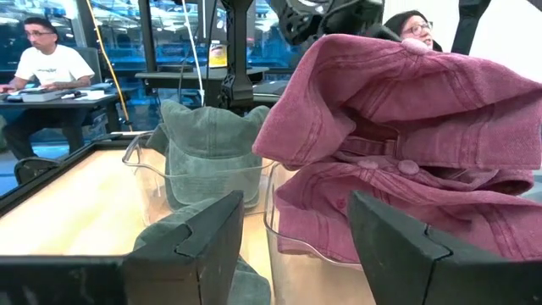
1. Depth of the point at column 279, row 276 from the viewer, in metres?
0.316m
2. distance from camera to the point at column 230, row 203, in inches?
3.5in
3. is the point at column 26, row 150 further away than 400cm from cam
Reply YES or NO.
NO
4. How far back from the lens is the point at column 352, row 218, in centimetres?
10.1cm
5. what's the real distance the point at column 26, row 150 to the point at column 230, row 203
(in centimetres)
242.7cm
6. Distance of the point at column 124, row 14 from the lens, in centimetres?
270.3cm
